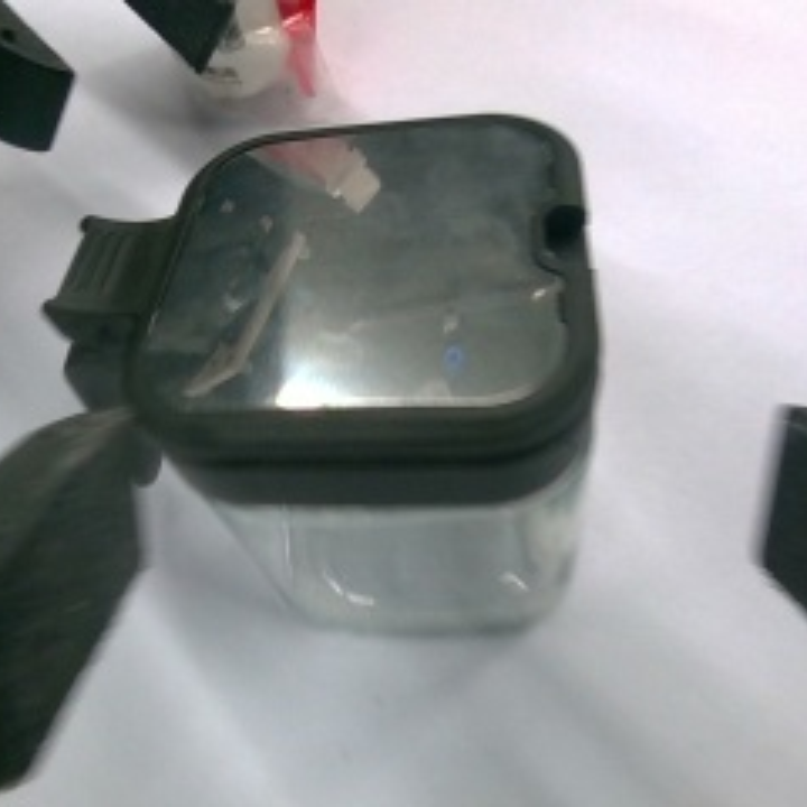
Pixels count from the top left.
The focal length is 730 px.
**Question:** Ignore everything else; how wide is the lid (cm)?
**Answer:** 7.2 centimeters

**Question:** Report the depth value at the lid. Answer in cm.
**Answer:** 11.4 centimeters

